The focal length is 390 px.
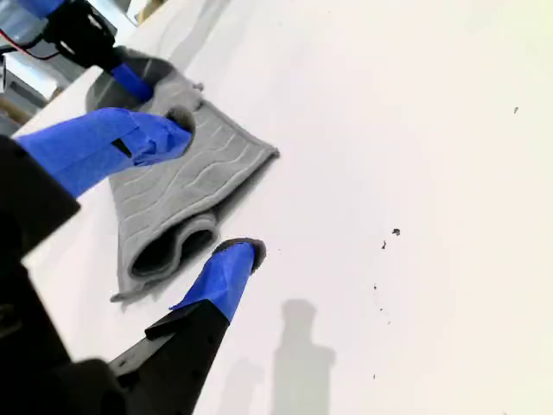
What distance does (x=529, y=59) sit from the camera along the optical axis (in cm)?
20.2

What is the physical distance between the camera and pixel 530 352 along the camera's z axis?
0.453 feet

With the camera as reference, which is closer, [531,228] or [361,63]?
[531,228]

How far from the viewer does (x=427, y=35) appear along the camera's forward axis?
0.255 metres

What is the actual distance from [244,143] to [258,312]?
0.139 m

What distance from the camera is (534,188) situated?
0.547 feet

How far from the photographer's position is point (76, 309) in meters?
0.322

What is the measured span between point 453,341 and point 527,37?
167mm

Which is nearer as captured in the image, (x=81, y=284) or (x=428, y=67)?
(x=428, y=67)

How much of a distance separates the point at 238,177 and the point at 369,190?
102mm

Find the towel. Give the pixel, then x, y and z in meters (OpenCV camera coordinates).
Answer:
(234,156), at (-0.034, -0.039, 0.297)

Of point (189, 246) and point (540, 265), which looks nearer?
point (540, 265)

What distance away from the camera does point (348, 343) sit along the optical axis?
17.8cm

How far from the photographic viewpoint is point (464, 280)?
0.538 ft

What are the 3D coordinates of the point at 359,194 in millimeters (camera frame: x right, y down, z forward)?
(45, -7, 219)

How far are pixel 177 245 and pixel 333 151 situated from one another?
0.401ft

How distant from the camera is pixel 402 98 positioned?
0.239 m

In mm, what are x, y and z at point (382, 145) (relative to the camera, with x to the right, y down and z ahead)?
(60, -36, 228)
